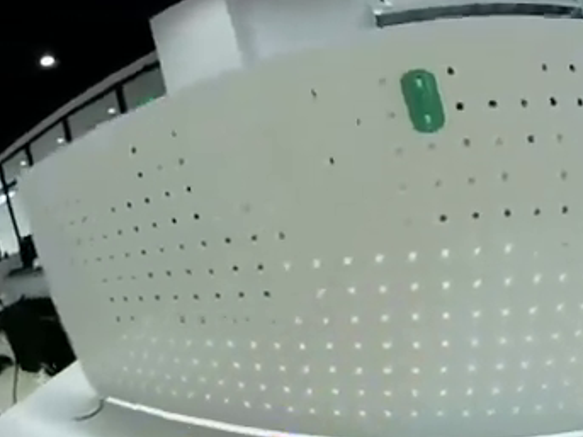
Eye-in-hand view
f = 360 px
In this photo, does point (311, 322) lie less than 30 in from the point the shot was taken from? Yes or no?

yes

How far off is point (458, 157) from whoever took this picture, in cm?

around 23.6 cm

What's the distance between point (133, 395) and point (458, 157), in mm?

around 479 mm

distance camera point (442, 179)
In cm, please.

around 24.4 cm

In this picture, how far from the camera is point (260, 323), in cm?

around 32.0 cm

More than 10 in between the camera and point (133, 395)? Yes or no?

yes

